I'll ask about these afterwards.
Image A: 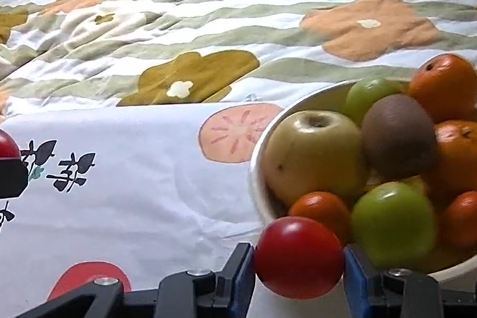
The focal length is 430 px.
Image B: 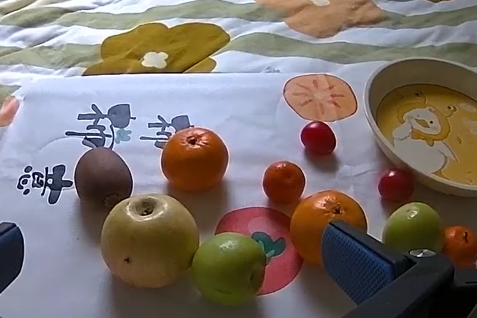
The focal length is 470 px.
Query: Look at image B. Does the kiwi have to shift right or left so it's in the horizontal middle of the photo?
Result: right
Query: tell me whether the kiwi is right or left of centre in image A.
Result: right
